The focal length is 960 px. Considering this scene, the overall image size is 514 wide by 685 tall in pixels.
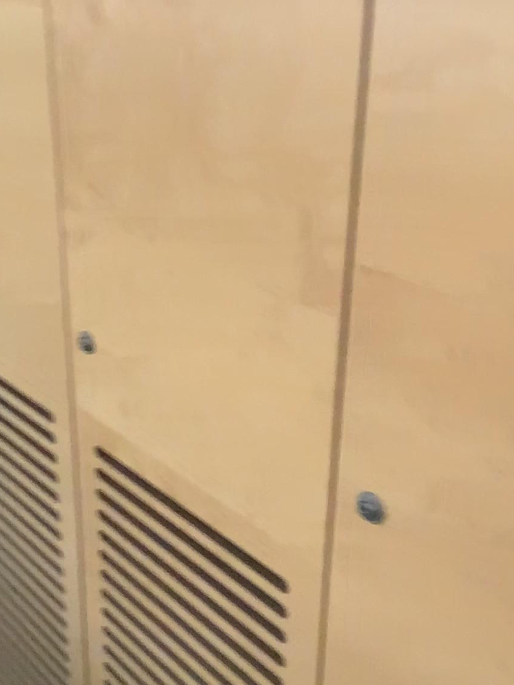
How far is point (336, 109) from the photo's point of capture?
872 millimetres

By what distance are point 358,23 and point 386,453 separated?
0.39 metres

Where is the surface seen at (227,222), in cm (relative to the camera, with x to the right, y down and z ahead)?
(-3, -13, 102)

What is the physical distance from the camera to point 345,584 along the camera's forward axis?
3.32 ft

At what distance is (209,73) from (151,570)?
73cm

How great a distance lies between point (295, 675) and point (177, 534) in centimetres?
25

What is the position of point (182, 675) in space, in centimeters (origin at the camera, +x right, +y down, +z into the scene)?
(-11, 48, 138)

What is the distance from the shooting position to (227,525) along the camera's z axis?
1141 mm

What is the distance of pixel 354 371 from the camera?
0.93 metres

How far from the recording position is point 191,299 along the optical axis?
1.11 m

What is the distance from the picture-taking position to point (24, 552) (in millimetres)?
1744

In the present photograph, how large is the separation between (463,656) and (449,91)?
52 cm

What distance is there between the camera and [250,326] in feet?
3.38

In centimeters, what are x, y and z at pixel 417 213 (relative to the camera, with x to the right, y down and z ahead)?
(14, -11, 82)

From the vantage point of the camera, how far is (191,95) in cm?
101

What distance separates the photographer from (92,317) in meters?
1.30
